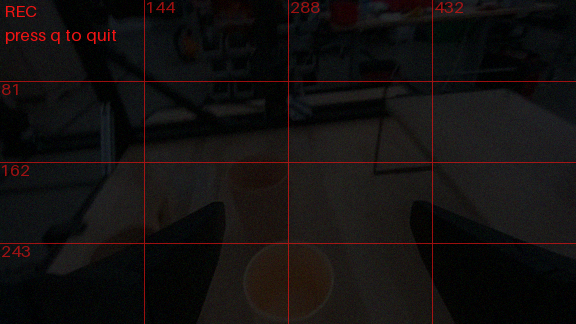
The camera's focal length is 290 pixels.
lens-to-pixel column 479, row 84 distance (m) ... 2.84
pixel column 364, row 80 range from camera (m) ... 2.71
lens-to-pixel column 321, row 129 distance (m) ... 0.70
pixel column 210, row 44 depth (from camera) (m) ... 2.18
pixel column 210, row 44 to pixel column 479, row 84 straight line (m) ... 2.56
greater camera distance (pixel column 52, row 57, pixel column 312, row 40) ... pixel column 52, row 57
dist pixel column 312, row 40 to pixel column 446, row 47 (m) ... 2.44
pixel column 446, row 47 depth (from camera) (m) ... 3.69
